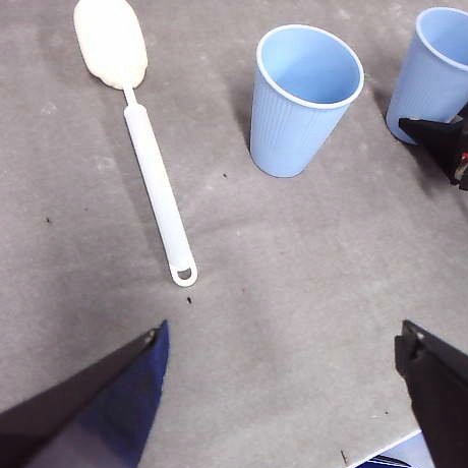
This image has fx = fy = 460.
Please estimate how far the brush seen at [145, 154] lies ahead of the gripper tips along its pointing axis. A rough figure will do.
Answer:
27 cm
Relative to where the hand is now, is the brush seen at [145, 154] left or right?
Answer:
Left
